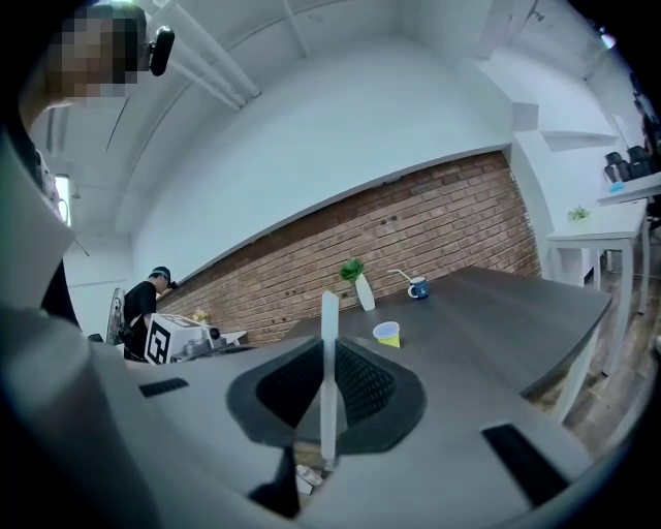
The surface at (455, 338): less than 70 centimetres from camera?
Yes.
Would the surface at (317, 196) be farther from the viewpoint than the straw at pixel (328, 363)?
Yes.
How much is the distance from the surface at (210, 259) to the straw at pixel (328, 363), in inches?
57.9
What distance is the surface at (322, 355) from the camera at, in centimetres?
10.1
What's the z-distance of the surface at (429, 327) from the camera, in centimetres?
45.0
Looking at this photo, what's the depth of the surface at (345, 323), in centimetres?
76.0
